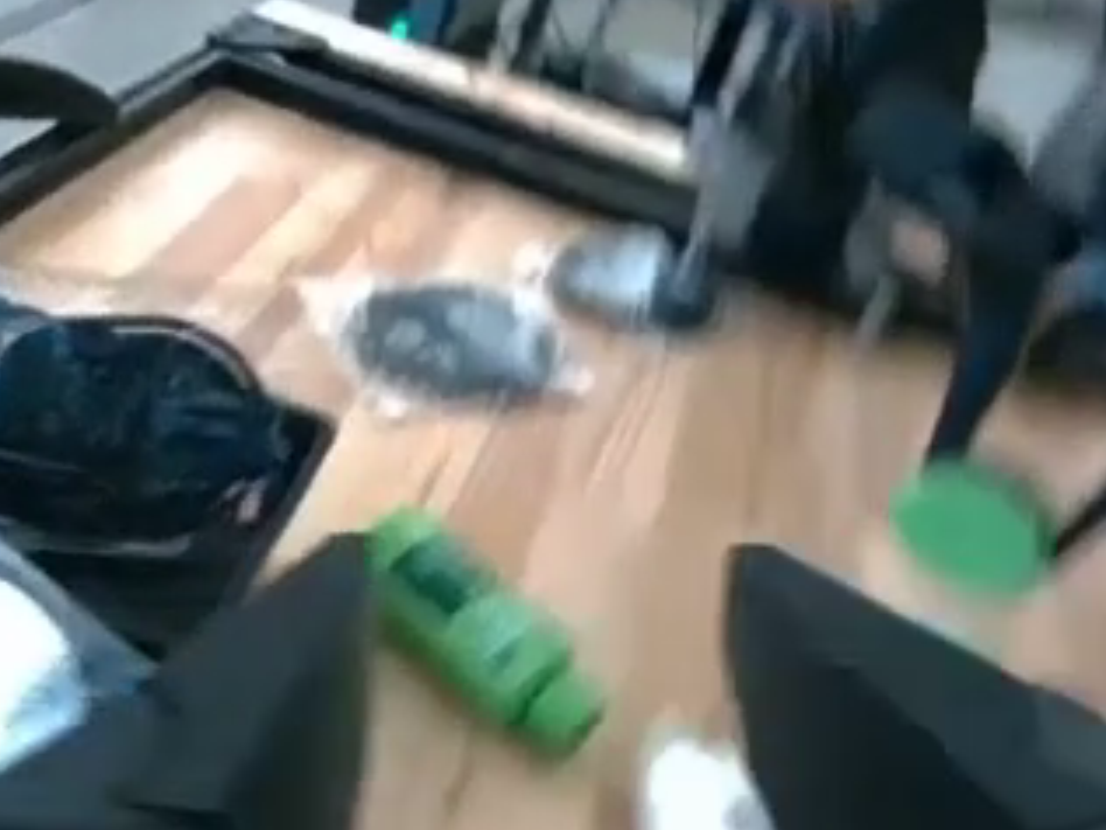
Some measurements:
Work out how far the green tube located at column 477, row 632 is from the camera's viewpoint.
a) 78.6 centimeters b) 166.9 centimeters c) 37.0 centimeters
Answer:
c
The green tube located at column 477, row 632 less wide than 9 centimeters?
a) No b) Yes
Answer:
b
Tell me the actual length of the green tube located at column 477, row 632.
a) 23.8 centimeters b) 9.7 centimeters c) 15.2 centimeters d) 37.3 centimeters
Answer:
b
